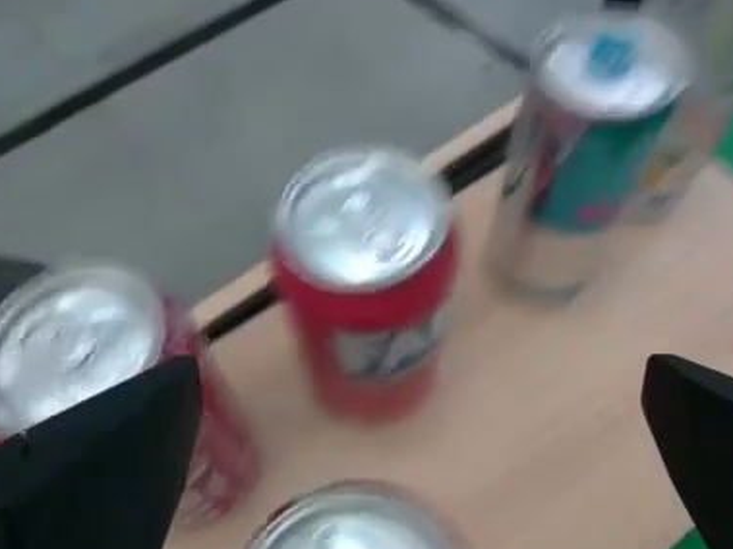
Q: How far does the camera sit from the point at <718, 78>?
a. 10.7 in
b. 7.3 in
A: a
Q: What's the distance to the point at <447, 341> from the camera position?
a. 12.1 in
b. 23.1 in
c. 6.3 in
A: a
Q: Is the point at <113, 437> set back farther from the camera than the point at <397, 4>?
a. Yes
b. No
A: b
